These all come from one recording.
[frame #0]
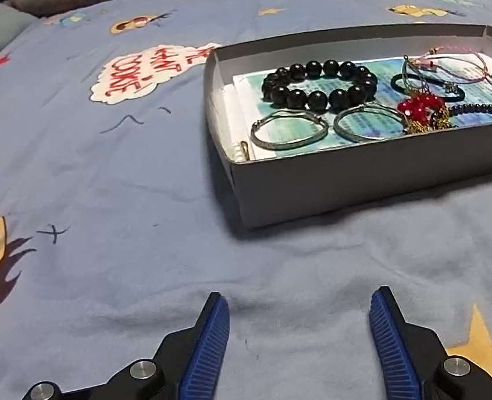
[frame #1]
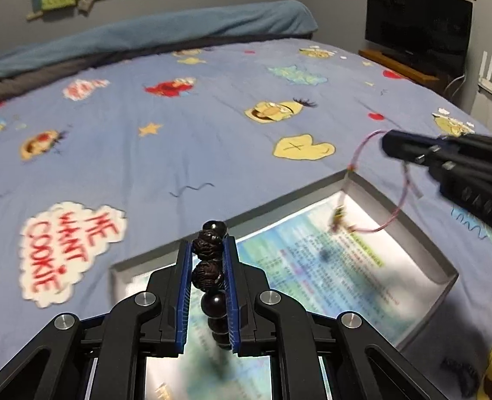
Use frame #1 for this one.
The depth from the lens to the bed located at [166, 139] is 43 cm.
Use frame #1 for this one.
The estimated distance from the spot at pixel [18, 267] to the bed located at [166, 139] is 31 cm.
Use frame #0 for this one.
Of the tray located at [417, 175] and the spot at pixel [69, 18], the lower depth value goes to the tray located at [417, 175].
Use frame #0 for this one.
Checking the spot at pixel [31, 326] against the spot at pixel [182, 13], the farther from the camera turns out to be the spot at pixel [182, 13].
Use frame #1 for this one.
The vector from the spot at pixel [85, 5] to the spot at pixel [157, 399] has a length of 218 cm.
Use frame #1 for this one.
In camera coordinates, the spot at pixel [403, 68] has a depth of 111 cm.
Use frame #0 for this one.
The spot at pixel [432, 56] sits 30 cm from the camera.
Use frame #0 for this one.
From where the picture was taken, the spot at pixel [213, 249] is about 15 cm away.
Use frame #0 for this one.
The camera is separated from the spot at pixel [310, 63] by 28 cm.
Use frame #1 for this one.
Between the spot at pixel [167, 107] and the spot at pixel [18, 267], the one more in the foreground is the spot at pixel [18, 267].
